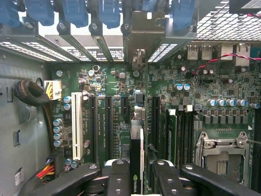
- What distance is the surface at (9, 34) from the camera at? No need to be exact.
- Depth: 0.10m.
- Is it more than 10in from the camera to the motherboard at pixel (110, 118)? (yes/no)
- no
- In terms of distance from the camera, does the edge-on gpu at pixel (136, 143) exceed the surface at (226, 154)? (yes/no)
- no
